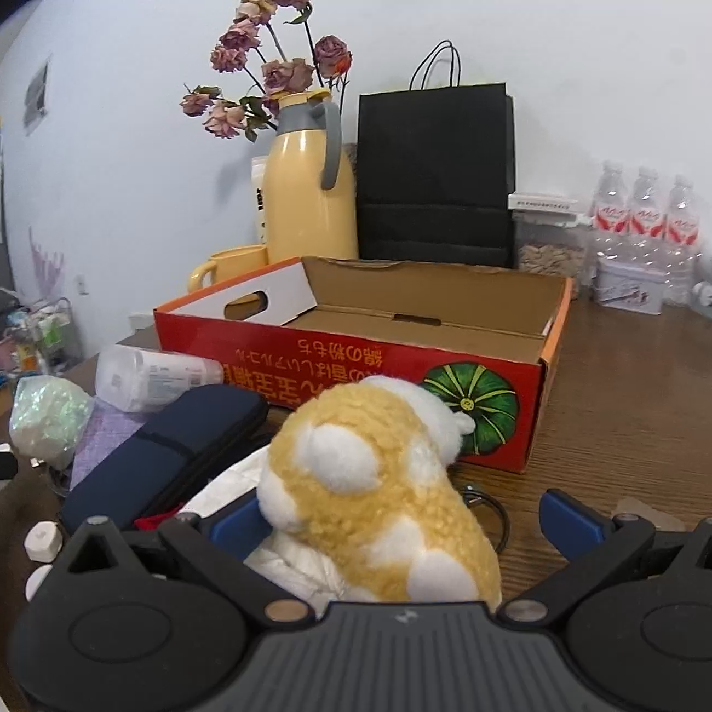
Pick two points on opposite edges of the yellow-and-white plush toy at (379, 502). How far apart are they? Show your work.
Actual size ≈ 6.5 cm
Edges: (269, 522), (453, 489)
Size in pixels = √((453 − 269)² + (522 − 489)²) = 187 px
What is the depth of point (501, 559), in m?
0.177
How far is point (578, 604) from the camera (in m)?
0.059
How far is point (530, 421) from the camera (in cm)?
20.9
